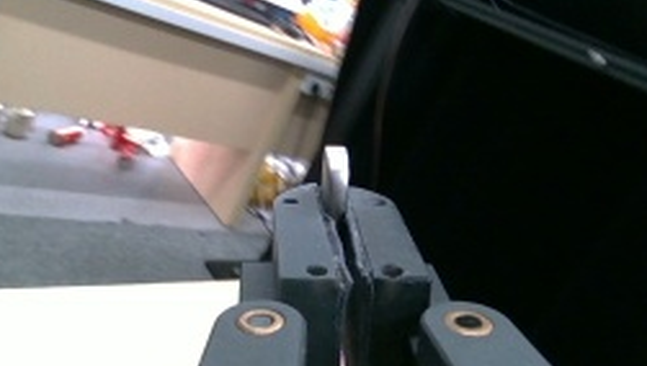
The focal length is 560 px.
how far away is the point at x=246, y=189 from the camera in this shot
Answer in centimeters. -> It's about 214.7 centimeters away.
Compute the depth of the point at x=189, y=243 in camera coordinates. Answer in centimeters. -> About 193.0 centimeters.
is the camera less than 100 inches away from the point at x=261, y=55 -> yes
